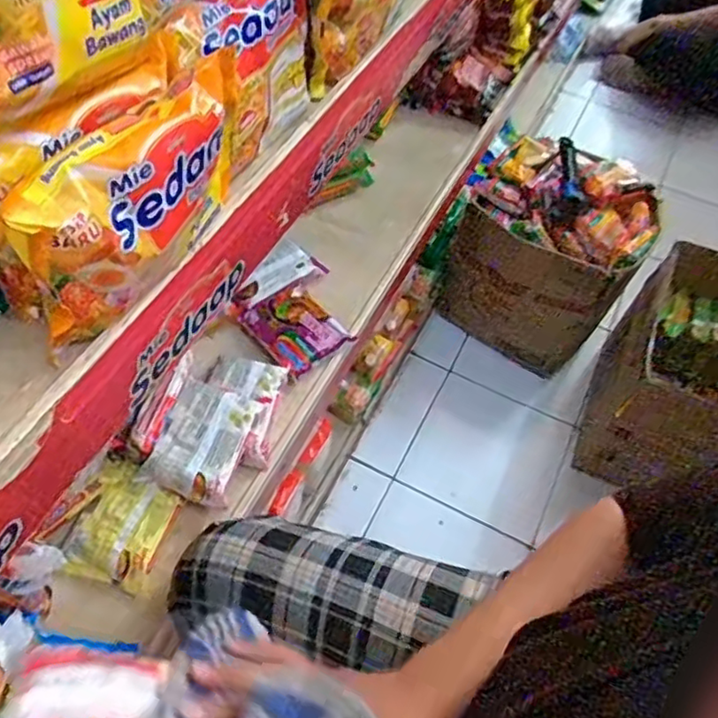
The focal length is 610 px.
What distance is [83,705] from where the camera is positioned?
30.0cm

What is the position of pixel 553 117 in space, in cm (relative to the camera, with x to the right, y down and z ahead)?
(64.6, -80.1, 206.1)

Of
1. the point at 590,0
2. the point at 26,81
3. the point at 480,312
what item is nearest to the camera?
the point at 26,81

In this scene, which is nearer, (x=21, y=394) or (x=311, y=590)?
(x=21, y=394)

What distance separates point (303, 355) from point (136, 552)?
0.305 metres

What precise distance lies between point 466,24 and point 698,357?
789 mm

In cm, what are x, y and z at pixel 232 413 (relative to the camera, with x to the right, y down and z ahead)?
(-14.6, 6.3, 70.2)

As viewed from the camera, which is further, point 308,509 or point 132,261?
point 308,509

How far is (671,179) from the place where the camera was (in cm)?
193.0

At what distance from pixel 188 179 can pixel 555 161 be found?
1050mm

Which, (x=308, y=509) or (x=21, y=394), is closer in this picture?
(x=21, y=394)

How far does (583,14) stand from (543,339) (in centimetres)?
129.1

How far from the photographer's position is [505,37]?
1.105m

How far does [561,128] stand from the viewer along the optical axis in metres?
2.093

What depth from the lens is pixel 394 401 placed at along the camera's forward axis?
1.359 meters

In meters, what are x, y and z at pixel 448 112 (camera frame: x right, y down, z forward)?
(0.162, -0.445, 1.122)

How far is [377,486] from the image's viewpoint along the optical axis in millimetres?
1259

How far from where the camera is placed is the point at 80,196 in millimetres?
268

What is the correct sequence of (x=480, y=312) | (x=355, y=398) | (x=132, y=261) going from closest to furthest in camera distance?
(x=132, y=261), (x=355, y=398), (x=480, y=312)

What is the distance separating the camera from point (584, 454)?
1.336 m

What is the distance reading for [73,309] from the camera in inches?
11.82

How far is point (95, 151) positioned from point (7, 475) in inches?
6.17

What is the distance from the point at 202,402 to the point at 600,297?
89.5cm
